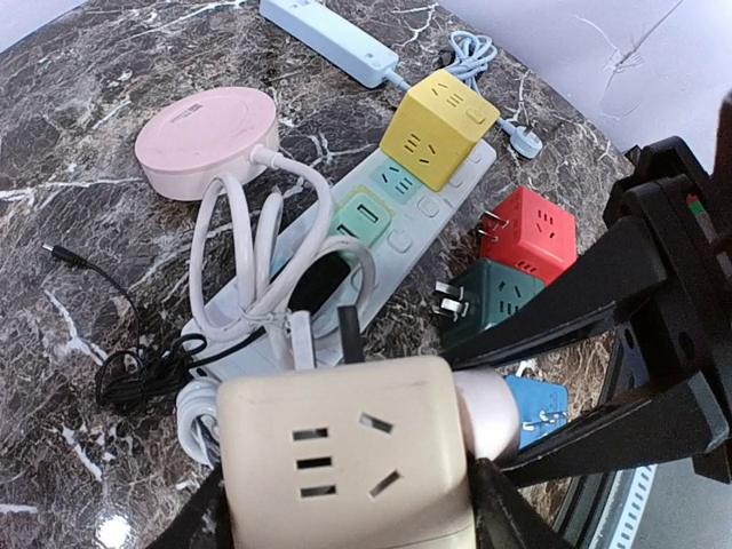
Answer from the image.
(1) Sorting items by how far they are from the camera, farthest first, does the white power strip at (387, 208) come after the beige socket cube at (344, 456)? Answer in JSON.
Solution: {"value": "no"}
(2) Someone who gets it wrong says the red cube at (532, 239) is on which side of the gripper in the camera view, right or left? Answer in JSON.
Solution: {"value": "left"}
(3) If the robot turns its camera a little to the left, does the red cube at (532, 239) move toward the middle of the view? Answer in JSON.
Solution: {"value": "no"}
(4) Relative to the beige socket cube at (344, 456), does the white power strip belong to the foreground or the background of the shot? Answer in JSON.
Solution: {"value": "the background"}
